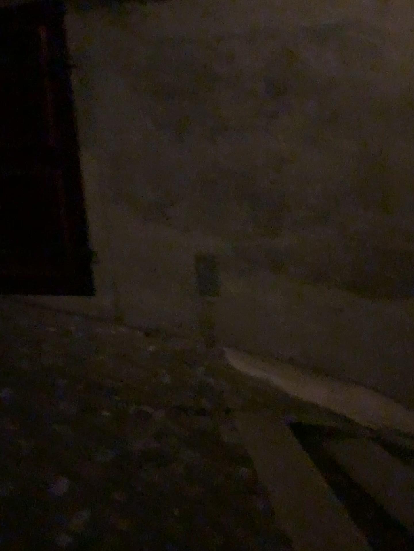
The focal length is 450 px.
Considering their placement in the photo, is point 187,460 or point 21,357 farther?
point 21,357

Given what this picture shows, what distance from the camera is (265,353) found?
3.15 metres

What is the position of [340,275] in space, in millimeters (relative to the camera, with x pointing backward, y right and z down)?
(-2920, 874, 39)

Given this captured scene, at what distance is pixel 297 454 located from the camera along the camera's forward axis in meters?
2.14

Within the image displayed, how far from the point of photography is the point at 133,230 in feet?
10.3

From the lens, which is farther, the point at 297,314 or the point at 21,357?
the point at 297,314

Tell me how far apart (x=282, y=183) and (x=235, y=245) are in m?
0.51

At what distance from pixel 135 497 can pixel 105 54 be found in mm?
2569

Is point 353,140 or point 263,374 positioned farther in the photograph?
point 263,374

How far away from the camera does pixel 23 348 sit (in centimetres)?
275

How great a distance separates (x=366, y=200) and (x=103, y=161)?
5.70 ft

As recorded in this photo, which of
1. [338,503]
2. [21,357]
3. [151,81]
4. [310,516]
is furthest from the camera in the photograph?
[151,81]

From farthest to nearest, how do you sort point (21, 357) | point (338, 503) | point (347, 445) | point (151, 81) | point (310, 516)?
point (151, 81) > point (21, 357) > point (347, 445) > point (338, 503) > point (310, 516)

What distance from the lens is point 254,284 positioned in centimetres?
306

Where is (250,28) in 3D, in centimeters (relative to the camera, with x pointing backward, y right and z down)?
(-266, 26, -143)

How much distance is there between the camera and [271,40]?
8.71 feet

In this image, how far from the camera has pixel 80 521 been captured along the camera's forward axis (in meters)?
1.59

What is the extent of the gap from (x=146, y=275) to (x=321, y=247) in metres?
1.21

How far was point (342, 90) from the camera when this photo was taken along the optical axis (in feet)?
8.65

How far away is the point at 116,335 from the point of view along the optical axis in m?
3.14

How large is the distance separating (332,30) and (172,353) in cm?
221

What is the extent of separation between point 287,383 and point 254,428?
2.03 ft

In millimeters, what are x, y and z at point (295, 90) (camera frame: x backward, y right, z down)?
(-2693, 535, -1075)
